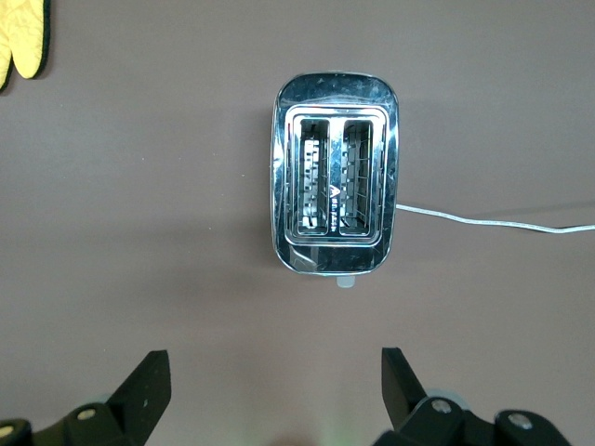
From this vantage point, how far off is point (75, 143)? Close to 60.7 centimeters.
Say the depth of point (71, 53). Point (71, 53) sits about 58.7 centimeters away.
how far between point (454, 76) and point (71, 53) The distance is about 63.3 centimeters.
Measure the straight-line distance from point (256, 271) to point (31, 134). Best guess: 44.8 centimeters.
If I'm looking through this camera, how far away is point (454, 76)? The camera is 59.1 centimeters from point (454, 76).
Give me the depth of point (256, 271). Estimated at 64.5 centimeters.
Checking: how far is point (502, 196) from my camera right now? 62.2 centimeters or so.
